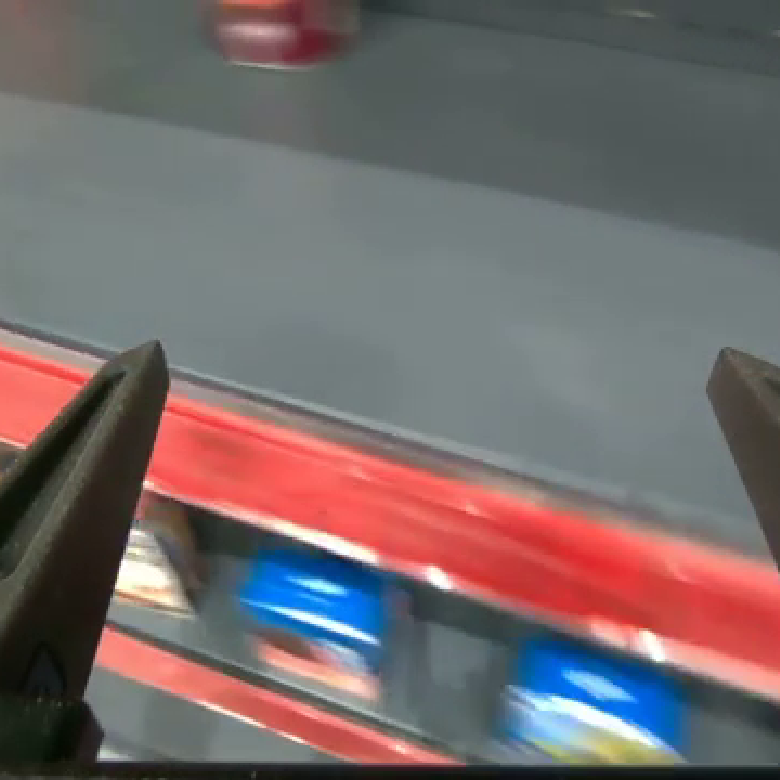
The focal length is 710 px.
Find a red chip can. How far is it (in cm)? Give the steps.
Location: (302, 42)
Edges: (217, 34), (352, 34)
Size in the image = 352 - 217 = 135 px
Actual size ≈ 8.0 cm
Distance = focal length · actual size / size in the image = 710 · 8.0 / 135 = 42.1 cm
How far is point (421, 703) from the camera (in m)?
0.566
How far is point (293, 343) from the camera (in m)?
0.281
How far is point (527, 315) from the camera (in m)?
0.291
